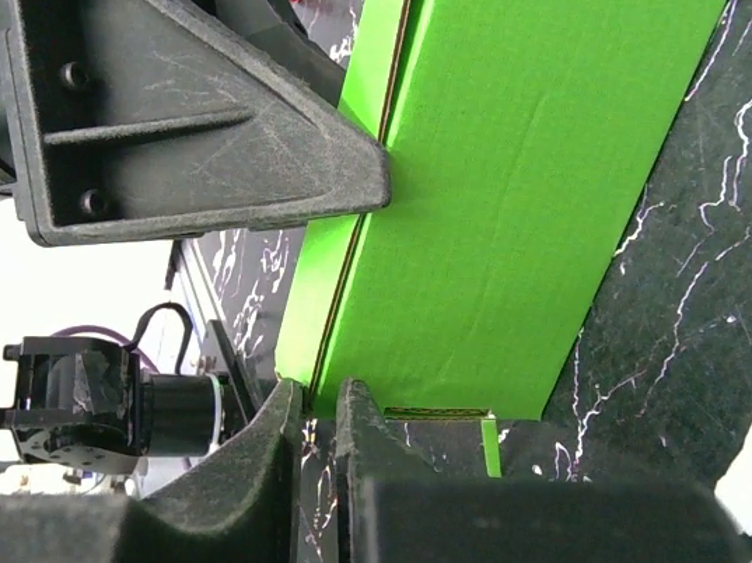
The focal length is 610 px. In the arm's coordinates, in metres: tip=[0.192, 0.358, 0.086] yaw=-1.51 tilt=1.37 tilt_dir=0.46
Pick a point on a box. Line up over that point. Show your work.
Box: at (517, 81)
Going straight down, the gripper lands at: (444, 399)
Gap right in the picture ≈ 0.050 m
Gap up in the picture ≈ 0.063 m
Picture right, in the arm's axes = (cos(yaw), sin(yaw)) = (cos(-1.51), sin(-1.51)) = (0.061, -0.998)
Picture up, in the arm's axes = (-sin(yaw), cos(yaw)) = (0.998, 0.061)
Move = gap right * picture right + gap up * picture up = 0.050 * (0.061, -0.998) + 0.063 * (0.998, 0.061) = (0.066, -0.046) m
Goal = tip + move = (0.192, 0.358) + (0.066, -0.046) = (0.258, 0.312) m
Distance to move = sqrt(0.066^2 + (-0.046)^2) = 0.080 m
Lined up before the move (within 0.02 m)? 0.080 >= 0.02, so no
